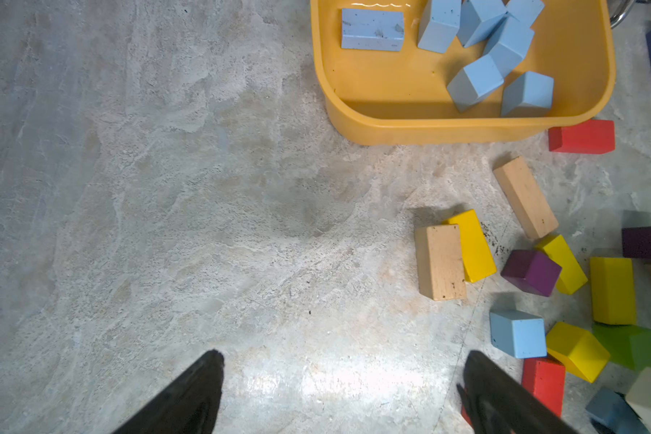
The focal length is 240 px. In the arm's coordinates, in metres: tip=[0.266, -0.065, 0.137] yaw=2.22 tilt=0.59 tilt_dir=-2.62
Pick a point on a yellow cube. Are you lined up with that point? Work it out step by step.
Yellow cube: pixel (478, 261)
Going straight down, the gripper lands at: (330, 296)
Gap right in the image: about 0.137 m
Gap up in the image: about 0.029 m
Image right, in the arm's axes = (cos(yaw), sin(yaw)) = (cos(2.22), sin(2.22)) = (-0.605, 0.797)
Image up, in the arm's axes = (-sin(yaw), cos(yaw)) = (-0.797, -0.605)
Move = gap right * image right + gap up * image up = 0.137 * (-0.605, 0.797) + 0.029 * (-0.797, -0.605) = (-0.106, 0.092) m
Goal = tip + move = (0.266, -0.065) + (-0.106, 0.092) = (0.160, 0.027) m
Distance to move = sqrt((-0.106)^2 + 0.092^2) = 0.140 m
Lined up (within 0.02 m)? 0.140 >= 0.02, so no
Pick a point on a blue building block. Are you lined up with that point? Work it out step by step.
Blue building block: pixel (517, 327)
Going straight down, the gripper lands at: (330, 296)
Gap right in the image: about 0.159 m
Gap up in the image: about -0.023 m
Image right, in the arm's axes = (cos(yaw), sin(yaw)) = (cos(2.22), sin(2.22)) = (-0.605, 0.797)
Image up, in the arm's axes = (-sin(yaw), cos(yaw)) = (-0.797, -0.605)
Move = gap right * image right + gap up * image up = 0.159 * (-0.605, 0.797) + (-0.023) * (-0.797, -0.605) = (-0.078, 0.141) m
Goal = tip + move = (0.266, -0.065) + (-0.078, 0.141) = (0.188, 0.076) m
Distance to move = sqrt((-0.078)^2 + 0.141^2) = 0.161 m
Lined up (within 0.02 m)? 0.161 >= 0.02, so no
